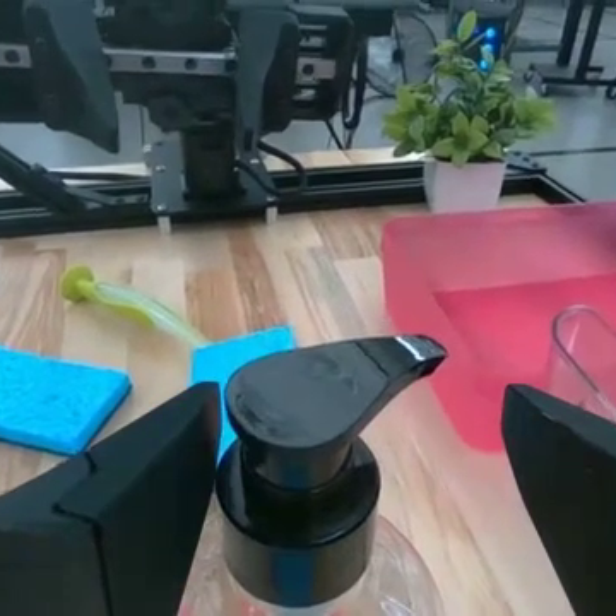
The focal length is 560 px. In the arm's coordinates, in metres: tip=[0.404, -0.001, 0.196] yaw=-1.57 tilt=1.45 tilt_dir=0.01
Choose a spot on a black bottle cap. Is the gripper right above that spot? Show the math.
Black bottle cap: at (300, 479)
Going straight down, the gripper lands at: (360, 407)
Offset right in the image ≈ -0.011 m
Offset up in the image ≈ -0.023 m
Image right, in the arm's axes = (cos(yaw), sin(yaw)) = (cos(-1.57), sin(-1.57)) = (0.001, -1.000)
Image up, in the arm's axes = (-sin(yaw), cos(yaw)) = (1.000, 0.001)
Move = offset right × image right + offset up × image up = -0.011 × (0.001, -1.000) + (-0.023) × (1.000, 0.001) = (-0.023, 0.011) m
Target = tip + move = (0.404, -0.001) + (-0.023, 0.011) = (0.381, 0.010) m
Length of the move = √((-0.023)² + 0.011²) = 0.025 m
Lined up (within 0.02 m)? 0.025 ≥ 0.02, so no
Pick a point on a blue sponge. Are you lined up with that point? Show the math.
Blue sponge: at (33, 401)
Going straight down, the gripper lands at: (360, 407)
Offset right in the image ≈ -0.183 m
Offset up in the image ≈ 0.183 m
Image right, in the arm's axes = (cos(yaw), sin(yaw)) = (cos(-1.57), sin(-1.57)) = (0.001, -1.000)
Image up, in the arm's axes = (-sin(yaw), cos(yaw)) = (1.000, 0.001)
Move = offset right × image right + offset up × image up = -0.183 × (0.001, -1.000) + 0.183 × (1.000, 0.001) = (0.183, 0.183) m
Target = tip + move = (0.404, -0.001) + (0.183, 0.183) = (0.587, 0.182) m
Length of the move = √(0.183² + 0.183²) = 0.259 m
Lined up (within 0.02 m)? 0.259 ≥ 0.02, so no
